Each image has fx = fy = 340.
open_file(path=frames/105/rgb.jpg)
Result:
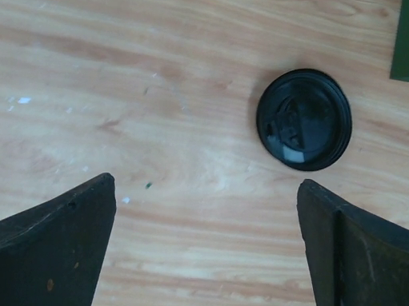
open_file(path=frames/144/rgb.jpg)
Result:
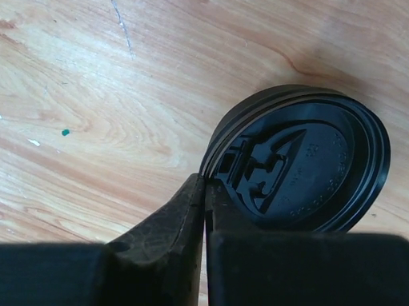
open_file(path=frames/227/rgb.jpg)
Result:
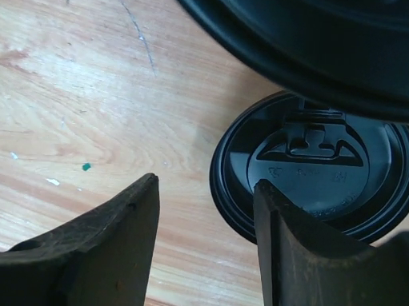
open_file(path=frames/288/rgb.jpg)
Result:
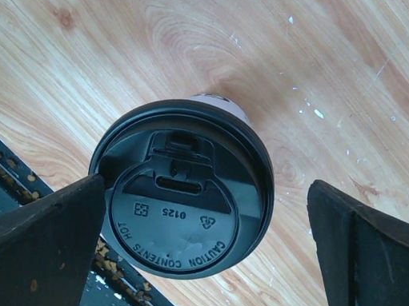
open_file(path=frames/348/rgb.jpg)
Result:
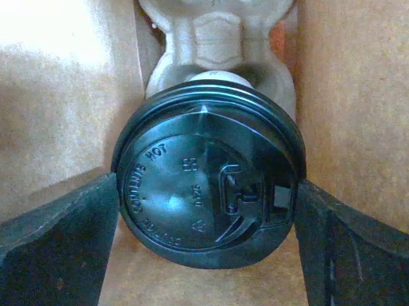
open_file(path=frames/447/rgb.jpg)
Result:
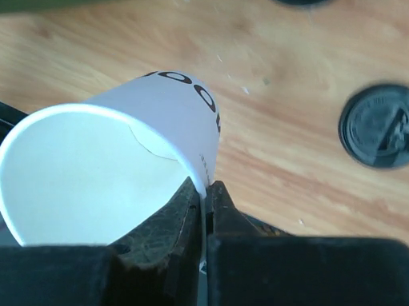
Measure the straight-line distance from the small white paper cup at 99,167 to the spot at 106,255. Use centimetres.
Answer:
~14.3 cm
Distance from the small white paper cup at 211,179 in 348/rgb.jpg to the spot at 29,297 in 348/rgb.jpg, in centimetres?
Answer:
~7.5 cm
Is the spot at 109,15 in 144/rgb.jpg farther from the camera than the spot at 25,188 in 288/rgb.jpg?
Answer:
No
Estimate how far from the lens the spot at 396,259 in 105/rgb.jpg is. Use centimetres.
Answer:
~6.3 cm
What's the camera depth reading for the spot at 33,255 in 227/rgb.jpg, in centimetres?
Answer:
~6.5 cm
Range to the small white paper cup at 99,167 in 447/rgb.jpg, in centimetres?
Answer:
~17.5 cm
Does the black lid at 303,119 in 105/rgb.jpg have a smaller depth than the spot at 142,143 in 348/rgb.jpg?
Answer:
No
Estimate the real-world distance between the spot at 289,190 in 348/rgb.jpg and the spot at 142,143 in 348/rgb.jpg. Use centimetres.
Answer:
~6.1 cm
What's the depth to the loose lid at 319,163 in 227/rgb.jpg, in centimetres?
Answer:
~16.1 cm
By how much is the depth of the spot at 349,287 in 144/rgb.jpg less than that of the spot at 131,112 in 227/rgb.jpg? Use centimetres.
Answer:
14.4 cm
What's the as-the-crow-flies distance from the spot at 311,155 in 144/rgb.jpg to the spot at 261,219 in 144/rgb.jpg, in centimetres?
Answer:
~4.1 cm
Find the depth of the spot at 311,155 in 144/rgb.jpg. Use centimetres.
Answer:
~16.0 cm
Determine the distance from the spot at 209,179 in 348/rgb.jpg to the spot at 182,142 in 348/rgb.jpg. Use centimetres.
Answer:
~1.9 cm
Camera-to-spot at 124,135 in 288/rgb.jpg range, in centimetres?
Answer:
~14.8 cm
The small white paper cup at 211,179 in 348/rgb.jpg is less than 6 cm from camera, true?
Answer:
No
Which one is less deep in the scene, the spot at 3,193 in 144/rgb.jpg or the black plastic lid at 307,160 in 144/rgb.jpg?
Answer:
The black plastic lid at 307,160 in 144/rgb.jpg
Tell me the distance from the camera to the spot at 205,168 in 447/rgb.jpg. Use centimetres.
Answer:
~13.4 cm
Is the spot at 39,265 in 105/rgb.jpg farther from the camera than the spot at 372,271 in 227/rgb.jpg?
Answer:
Yes
